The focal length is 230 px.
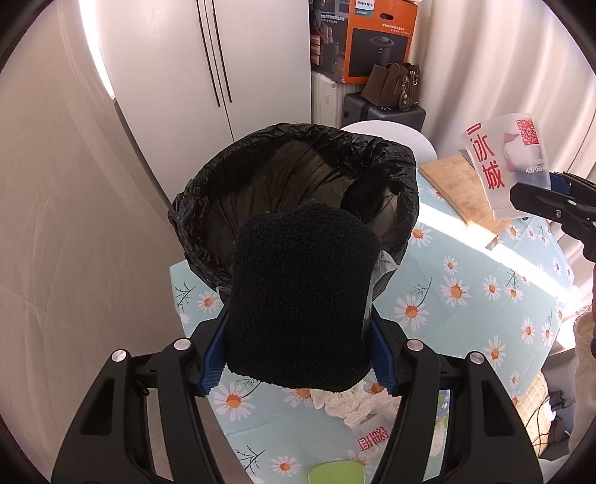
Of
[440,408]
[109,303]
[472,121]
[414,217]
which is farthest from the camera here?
[472,121]

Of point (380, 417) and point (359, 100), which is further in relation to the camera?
point (359, 100)

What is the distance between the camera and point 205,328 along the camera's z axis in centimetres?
8.3

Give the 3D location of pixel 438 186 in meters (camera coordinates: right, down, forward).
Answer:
(0.329, -0.130, 0.452)

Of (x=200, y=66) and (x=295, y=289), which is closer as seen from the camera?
(x=295, y=289)

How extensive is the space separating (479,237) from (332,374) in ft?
1.621

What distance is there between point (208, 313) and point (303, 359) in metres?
0.306

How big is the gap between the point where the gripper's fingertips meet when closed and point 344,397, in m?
0.204

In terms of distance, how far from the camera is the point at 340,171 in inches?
12.34

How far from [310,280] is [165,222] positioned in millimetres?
1110

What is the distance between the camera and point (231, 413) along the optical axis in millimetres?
253

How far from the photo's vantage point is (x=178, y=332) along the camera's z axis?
668 millimetres

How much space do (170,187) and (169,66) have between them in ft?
2.364

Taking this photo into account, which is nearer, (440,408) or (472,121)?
(440,408)

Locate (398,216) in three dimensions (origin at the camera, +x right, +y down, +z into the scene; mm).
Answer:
(107, -28, 226)

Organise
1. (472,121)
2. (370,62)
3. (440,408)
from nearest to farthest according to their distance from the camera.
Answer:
1. (440,408)
2. (472,121)
3. (370,62)

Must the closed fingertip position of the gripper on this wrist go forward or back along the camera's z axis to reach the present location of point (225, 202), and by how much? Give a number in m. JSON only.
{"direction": "forward", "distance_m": 0.178}

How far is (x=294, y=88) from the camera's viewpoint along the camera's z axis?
106.5cm

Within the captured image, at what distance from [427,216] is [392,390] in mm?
449

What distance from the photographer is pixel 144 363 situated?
63 millimetres

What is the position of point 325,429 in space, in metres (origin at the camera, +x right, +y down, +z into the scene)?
(0.039, 0.261, 0.238)

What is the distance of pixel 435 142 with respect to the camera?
1017 mm

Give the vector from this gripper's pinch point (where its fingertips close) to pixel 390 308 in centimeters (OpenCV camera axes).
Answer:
(14.7, 6.9, 20.1)

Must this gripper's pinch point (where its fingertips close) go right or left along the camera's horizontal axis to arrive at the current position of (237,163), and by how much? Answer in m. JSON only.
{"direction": "left", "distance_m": 0.080}

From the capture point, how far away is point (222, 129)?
1082 millimetres

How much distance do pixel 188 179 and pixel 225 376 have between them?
1225 mm

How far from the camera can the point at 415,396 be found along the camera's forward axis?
47 millimetres
